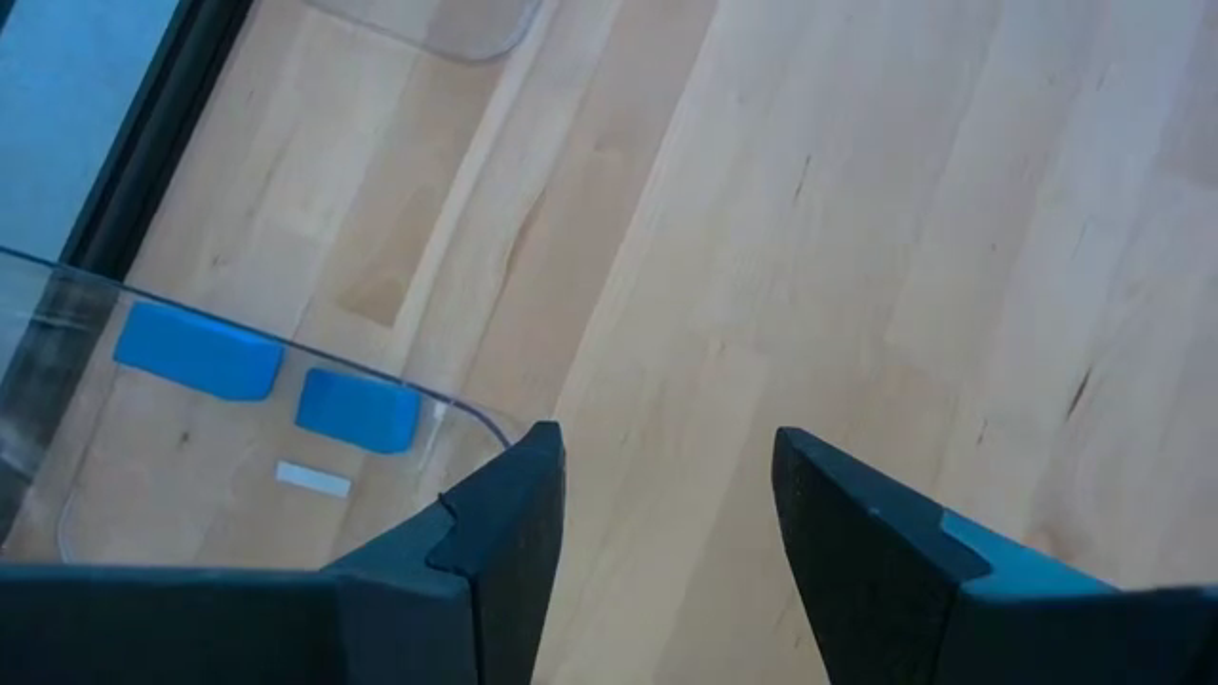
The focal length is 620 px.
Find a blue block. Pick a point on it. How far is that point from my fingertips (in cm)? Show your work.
Where the fingertips would meet: pixel (671, 456), depth ≈ 11.0 cm
Blue block: pixel (179, 345), depth ≈ 29.5 cm
Ahead = object depth - fingertip depth = 29.5 - 11.0 = 18.5 cm
Right of the fingertips ≈ -22.0 cm
Down from the fingertips ≈ -2.0 cm
Distance = sqrt(ahead^2 + right^2 + down^2) = sqrt(18.5^2 + (-22.0)^2 + (-2.0)^2) = 28.8 cm
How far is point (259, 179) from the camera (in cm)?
33.6
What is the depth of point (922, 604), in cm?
6.2
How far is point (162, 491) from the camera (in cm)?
32.1
